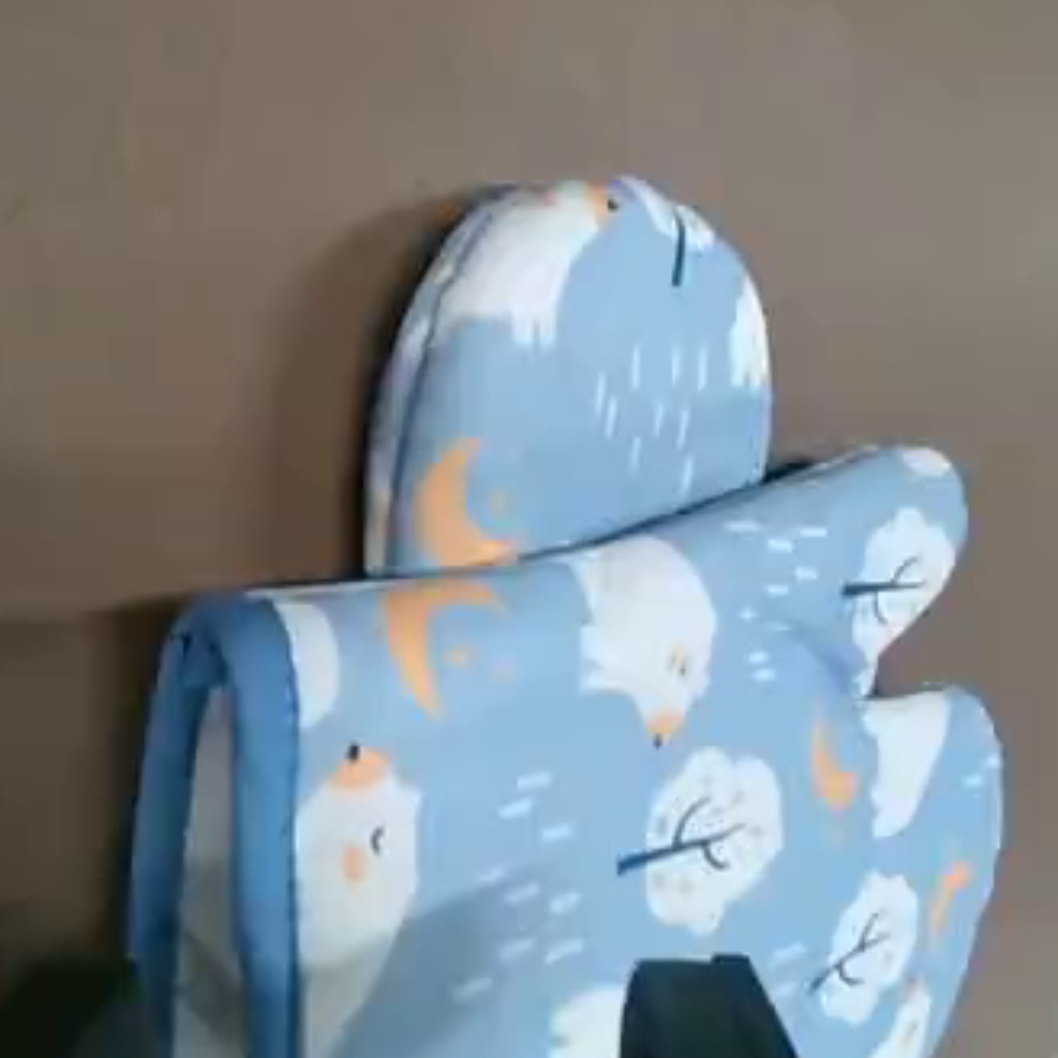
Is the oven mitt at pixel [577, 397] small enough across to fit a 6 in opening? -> yes
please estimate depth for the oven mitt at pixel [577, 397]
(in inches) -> 8.9 in
